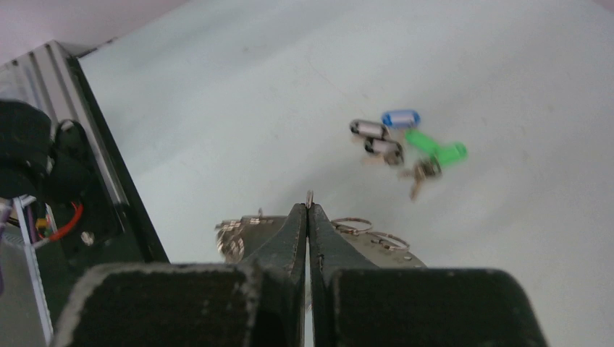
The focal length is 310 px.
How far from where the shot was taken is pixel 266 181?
0.402 m

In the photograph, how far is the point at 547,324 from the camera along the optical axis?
308mm

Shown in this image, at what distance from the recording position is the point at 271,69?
47.5 centimetres

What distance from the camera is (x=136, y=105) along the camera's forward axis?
47.4cm

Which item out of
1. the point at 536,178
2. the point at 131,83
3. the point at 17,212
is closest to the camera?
the point at 536,178

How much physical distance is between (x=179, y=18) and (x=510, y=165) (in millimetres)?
565

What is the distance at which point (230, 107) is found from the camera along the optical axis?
1.487 feet

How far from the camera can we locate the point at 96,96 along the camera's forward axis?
49.0 cm

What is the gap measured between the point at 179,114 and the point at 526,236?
47.5cm

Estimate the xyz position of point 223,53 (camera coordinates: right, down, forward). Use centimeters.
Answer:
(-13.8, -19.4, 49.7)

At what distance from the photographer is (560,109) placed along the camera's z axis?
1.311ft

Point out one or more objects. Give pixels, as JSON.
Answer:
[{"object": "ring", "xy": [395, 245]}]

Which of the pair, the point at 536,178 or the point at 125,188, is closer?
the point at 536,178

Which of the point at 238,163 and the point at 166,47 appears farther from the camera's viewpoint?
the point at 166,47

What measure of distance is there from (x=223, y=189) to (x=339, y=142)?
0.163 metres

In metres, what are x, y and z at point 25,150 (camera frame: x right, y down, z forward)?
(-0.286, -0.024, 0.311)

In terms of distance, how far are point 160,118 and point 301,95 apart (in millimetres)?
212

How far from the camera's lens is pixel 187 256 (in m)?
0.373
